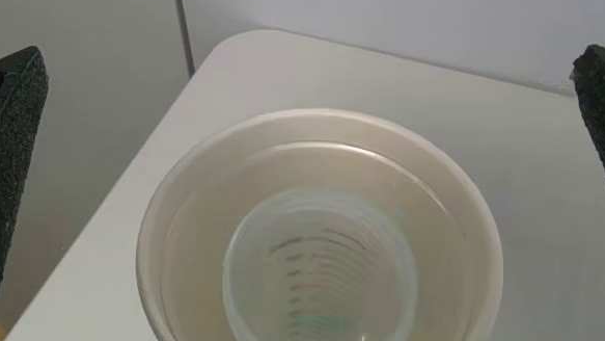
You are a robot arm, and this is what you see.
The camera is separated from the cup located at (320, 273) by 16cm.
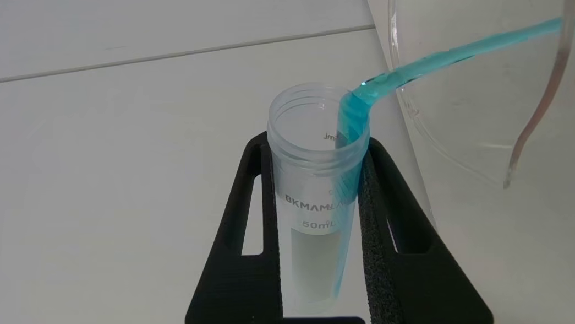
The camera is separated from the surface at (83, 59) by 37cm.
